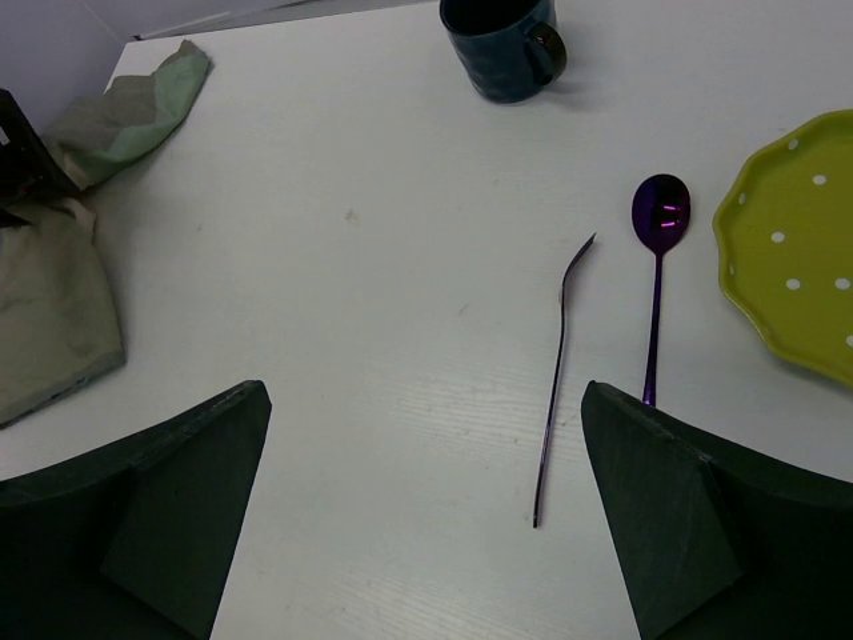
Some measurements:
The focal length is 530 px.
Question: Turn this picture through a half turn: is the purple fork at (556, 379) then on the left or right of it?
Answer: left

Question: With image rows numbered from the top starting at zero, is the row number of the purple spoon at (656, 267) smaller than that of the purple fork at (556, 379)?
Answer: yes

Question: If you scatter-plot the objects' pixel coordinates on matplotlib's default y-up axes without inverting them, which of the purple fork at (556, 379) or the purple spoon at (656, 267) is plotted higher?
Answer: the purple fork

